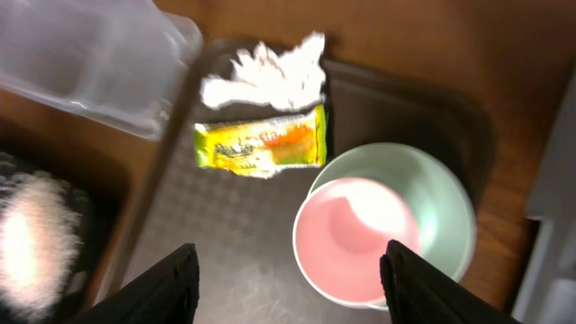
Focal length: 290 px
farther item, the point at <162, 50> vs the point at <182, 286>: the point at <162, 50>
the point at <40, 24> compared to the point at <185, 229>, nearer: the point at <185, 229>
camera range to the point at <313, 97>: 27.7cm
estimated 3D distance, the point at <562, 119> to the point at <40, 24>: 58.6cm
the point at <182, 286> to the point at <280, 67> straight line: 23.5cm
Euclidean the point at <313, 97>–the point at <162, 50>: 19.0cm
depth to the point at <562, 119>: 23.7cm
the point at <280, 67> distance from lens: 28.0cm
